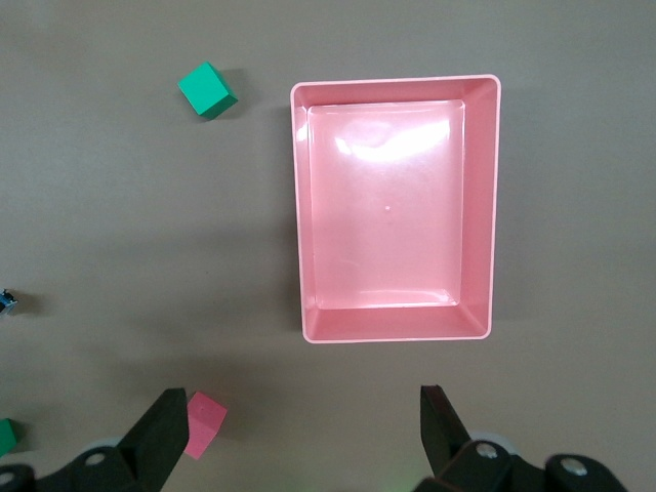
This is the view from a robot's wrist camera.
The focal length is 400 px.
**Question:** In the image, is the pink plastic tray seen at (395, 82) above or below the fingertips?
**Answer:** Above

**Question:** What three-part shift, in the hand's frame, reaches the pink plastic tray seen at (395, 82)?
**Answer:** Right 90 millimetres, up 217 millimetres, forward 324 millimetres

